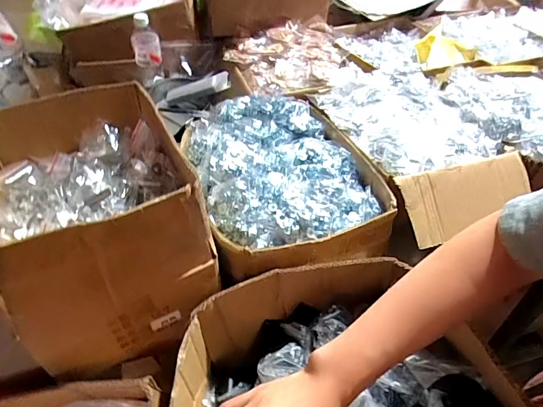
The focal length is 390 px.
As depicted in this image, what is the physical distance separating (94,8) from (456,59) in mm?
882

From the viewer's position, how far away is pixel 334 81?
2.790ft

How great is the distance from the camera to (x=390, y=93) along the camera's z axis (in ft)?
2.637

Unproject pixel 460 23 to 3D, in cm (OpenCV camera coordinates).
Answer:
(54.2, -51.6, 113.0)

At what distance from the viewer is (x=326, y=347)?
408 mm

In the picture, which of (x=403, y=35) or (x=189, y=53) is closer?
(x=189, y=53)

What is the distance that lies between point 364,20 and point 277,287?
0.872 meters

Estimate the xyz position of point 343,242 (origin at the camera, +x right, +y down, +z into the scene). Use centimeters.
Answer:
(10.1, 5.5, 56.0)

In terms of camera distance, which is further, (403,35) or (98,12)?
(403,35)

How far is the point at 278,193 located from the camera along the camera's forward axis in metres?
0.593

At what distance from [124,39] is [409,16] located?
31.10 inches

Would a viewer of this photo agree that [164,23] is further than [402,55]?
No

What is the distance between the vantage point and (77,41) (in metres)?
0.923

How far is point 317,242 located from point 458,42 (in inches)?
32.53

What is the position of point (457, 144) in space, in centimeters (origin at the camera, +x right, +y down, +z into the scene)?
(31.7, -10.0, 67.1)

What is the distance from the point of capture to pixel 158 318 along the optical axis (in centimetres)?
51.7

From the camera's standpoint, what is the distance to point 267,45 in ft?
2.991

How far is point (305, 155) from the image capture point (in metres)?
0.684

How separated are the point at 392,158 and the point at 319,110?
0.594 ft

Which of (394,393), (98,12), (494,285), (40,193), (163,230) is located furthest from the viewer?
(98,12)

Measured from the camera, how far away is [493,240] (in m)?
0.373

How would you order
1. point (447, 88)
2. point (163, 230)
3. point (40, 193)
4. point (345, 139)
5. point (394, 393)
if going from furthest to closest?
point (447, 88) → point (345, 139) → point (40, 193) → point (394, 393) → point (163, 230)
